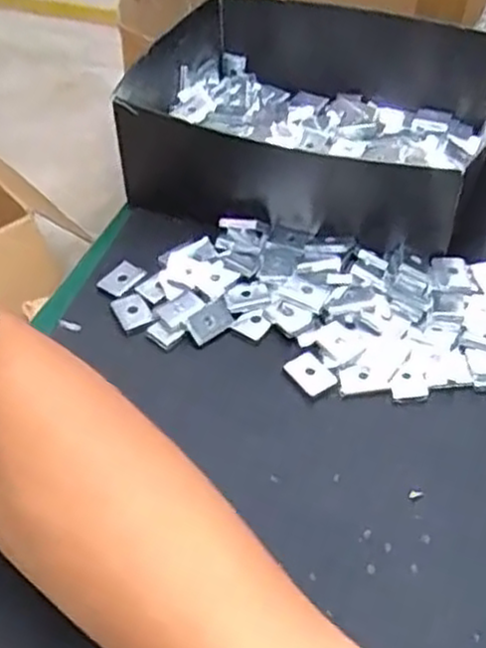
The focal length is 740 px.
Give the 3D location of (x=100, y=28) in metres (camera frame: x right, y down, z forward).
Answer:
(-0.460, -0.958, 2.414)

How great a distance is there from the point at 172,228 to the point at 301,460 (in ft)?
0.695

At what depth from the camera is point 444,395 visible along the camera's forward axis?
1.373 feet

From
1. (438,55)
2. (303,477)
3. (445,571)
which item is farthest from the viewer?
(438,55)

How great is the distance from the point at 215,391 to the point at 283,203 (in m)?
0.134

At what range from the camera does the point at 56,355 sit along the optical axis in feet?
1.017

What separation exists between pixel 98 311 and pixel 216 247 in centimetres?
8.7

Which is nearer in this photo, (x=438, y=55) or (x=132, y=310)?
(x=132, y=310)

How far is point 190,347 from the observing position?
44.6 cm

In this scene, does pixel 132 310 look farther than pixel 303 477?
Yes

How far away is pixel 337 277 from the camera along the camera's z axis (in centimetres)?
45.9

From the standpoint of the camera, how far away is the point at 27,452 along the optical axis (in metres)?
0.277

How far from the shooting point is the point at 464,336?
1.424 feet

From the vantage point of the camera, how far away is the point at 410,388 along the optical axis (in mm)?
419

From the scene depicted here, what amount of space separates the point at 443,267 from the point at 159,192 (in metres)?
0.203

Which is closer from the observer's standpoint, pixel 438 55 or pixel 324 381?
pixel 324 381

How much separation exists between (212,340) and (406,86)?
30.2 centimetres

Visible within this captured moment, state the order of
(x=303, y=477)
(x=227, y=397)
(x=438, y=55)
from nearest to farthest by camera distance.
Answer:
(x=303, y=477) < (x=227, y=397) < (x=438, y=55)

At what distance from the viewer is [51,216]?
125.2cm

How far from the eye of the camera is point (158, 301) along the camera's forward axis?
0.472 m

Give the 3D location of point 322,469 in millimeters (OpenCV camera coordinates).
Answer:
(42, 76, 387)

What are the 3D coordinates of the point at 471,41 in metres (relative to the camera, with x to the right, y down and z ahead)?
(0.176, -0.218, 0.569)

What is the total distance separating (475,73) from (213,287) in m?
0.284
